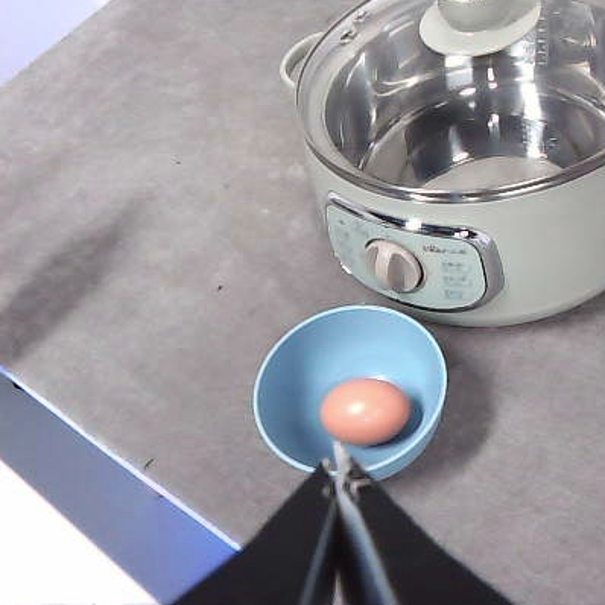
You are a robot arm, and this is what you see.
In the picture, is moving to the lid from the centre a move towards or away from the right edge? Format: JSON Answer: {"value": "towards"}
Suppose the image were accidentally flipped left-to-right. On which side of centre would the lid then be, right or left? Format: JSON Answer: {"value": "left"}
